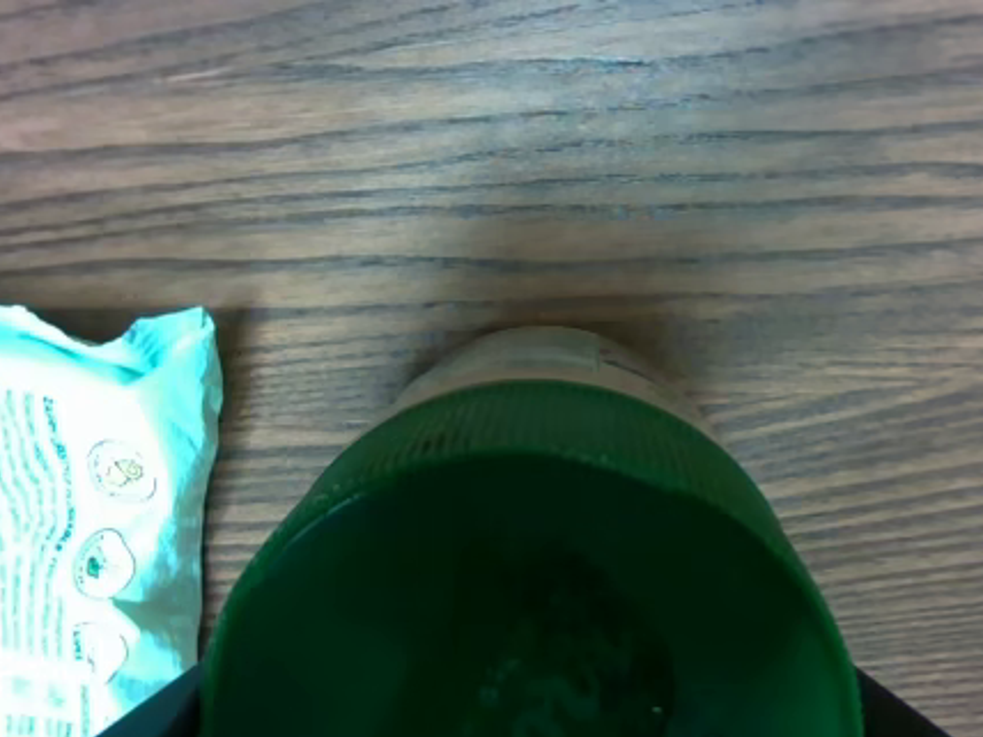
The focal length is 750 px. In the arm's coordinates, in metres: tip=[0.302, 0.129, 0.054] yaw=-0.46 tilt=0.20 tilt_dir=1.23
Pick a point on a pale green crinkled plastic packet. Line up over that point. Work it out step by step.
Pale green crinkled plastic packet: at (17, 439)
Spot straight below the gripper: (536, 683)
Gap right in the image ≈ -0.092 m
Gap up in the image ≈ 0.020 m
Image right, in the arm's axes = (cos(yaw), sin(yaw)) = (cos(-0.46), sin(-0.46)) = (0.896, -0.444)
Image up, in the arm's axes = (-sin(yaw), cos(yaw)) = (0.444, 0.896)
Move = gap right × image right + gap up × image up = -0.092 × (0.896, -0.444) + 0.020 × (0.444, 0.896) = (-0.074, 0.059) m
Goal = tip + move = (0.302, 0.129) + (-0.074, 0.059) = (0.228, 0.188) m
Length of the move = √((-0.074)² + 0.059²) = 0.095 m
Already lined up (within 0.02 m)? 0.095 ≥ 0.02, so no
